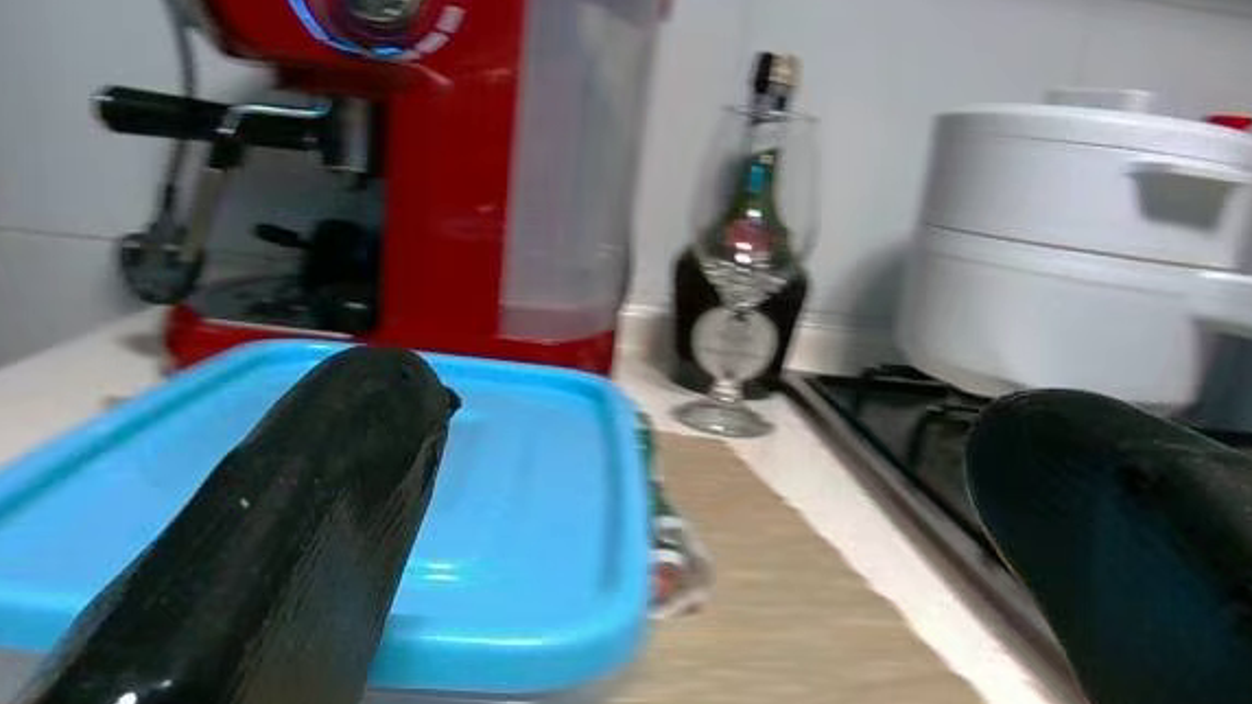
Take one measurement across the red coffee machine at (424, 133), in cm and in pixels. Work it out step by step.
Actual size ≈ 32.0 cm
Edge pixels: (111, 88), (635, 164)
Size in pixels = √((635 - 111)² + (164 - 88)²) = 529 px
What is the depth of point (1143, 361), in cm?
49.1
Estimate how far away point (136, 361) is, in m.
0.520
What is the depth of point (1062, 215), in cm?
48.9
